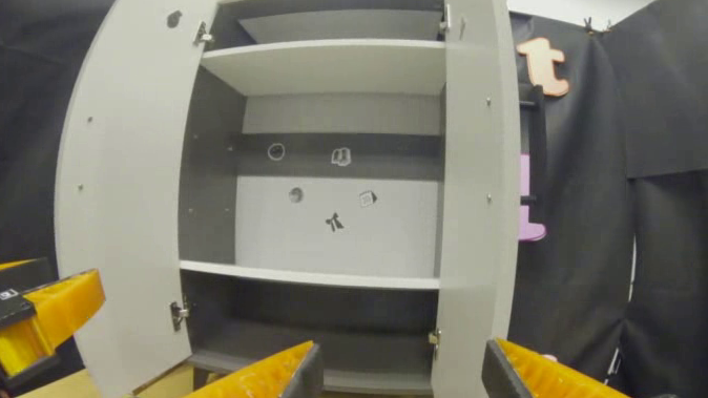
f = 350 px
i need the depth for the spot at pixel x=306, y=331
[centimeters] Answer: 69.9 cm
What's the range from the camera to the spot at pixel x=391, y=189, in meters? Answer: 0.781 m
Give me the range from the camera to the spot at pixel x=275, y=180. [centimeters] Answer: 81.8 cm
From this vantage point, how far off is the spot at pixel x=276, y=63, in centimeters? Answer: 63.2 cm
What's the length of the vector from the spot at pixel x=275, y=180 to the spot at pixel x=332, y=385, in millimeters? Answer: 551 mm
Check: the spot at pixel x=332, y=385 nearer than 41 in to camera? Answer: yep
